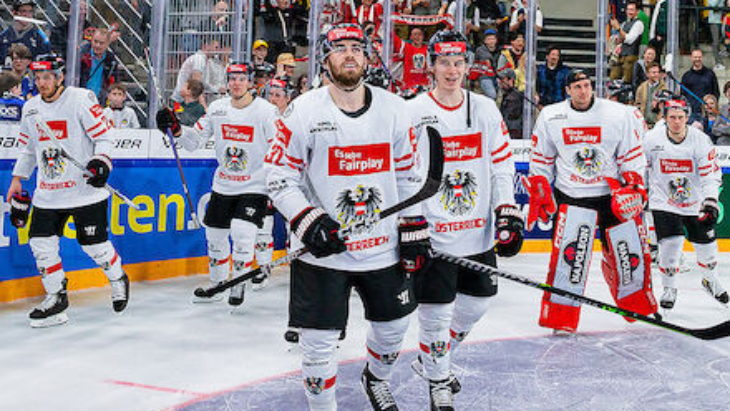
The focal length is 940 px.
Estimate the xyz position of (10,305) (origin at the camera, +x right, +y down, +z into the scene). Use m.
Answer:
(-2.60, 0.74, 6.98)

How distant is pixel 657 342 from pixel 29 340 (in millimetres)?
4042

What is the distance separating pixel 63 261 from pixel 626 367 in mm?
4402

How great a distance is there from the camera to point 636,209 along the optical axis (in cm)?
596

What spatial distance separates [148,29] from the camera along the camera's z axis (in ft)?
28.5

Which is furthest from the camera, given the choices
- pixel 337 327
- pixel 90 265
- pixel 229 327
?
pixel 90 265

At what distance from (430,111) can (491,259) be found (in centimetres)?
82

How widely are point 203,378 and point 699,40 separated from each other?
9.64m

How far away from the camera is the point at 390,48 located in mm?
10334

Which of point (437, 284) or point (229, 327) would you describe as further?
point (229, 327)

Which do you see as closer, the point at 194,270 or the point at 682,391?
the point at 682,391

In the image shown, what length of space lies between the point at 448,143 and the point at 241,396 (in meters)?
1.64

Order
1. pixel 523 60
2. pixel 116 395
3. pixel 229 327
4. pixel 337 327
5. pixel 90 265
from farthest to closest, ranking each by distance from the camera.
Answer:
pixel 523 60 → pixel 90 265 → pixel 229 327 → pixel 116 395 → pixel 337 327

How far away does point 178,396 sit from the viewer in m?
4.73

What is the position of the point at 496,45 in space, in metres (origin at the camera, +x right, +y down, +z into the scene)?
(1.70, -2.06, 12.02)

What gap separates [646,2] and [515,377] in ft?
29.4

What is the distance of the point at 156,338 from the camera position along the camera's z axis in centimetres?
606

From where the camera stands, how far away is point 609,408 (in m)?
4.59

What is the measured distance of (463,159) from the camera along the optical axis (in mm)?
4650

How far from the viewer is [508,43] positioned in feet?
41.1

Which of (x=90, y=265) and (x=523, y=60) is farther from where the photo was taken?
(x=523, y=60)

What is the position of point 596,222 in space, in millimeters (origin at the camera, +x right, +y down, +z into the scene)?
(1524, 115, 6139)

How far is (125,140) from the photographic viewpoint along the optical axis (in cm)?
793
